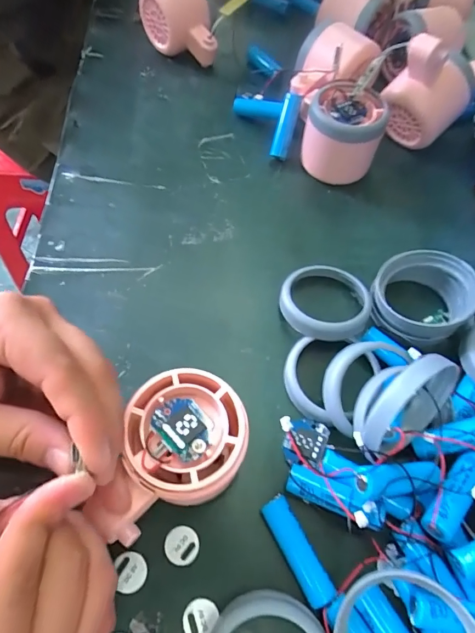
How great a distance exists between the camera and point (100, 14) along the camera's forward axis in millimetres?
445

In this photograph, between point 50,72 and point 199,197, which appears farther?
point 50,72

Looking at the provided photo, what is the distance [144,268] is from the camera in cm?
28.0

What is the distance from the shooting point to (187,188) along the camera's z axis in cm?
31.8

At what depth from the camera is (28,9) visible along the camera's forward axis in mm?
493

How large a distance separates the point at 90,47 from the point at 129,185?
18.6 cm

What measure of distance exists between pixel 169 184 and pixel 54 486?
0.242 m

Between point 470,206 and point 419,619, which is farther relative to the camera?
point 470,206

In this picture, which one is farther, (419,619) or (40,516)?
(419,619)

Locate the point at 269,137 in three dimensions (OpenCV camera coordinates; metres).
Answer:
(0.027, -0.151, 0.342)

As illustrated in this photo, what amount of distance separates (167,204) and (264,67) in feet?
0.643

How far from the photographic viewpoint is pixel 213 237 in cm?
29.9

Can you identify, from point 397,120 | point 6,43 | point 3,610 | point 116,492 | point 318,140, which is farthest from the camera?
point 6,43

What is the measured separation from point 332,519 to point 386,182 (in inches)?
10.20

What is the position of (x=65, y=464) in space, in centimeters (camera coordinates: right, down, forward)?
(-6.7, 5.7, 15.7)

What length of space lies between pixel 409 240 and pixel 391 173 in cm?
8.5

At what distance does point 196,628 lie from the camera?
0.186 meters

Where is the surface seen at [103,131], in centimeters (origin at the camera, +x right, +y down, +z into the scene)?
(-11.7, -16.2, 35.4)

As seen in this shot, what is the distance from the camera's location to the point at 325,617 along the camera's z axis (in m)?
0.182

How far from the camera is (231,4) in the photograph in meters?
0.362

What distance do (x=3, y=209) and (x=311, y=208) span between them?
68.0 centimetres

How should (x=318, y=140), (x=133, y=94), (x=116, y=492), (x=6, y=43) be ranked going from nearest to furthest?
(x=116, y=492)
(x=318, y=140)
(x=133, y=94)
(x=6, y=43)

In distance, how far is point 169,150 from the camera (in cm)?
34.0
